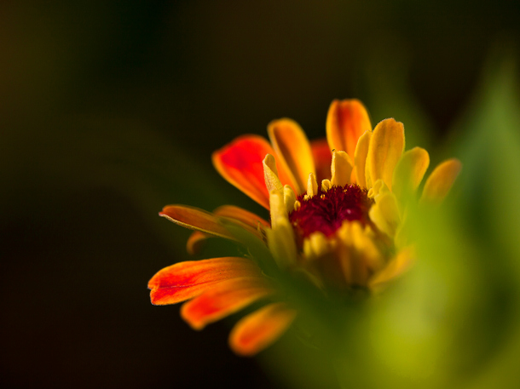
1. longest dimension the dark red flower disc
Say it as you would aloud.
fourteen millimetres
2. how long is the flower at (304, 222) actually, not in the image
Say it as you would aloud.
fifty millimetres
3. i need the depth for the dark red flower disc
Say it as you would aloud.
one hundred twenty millimetres
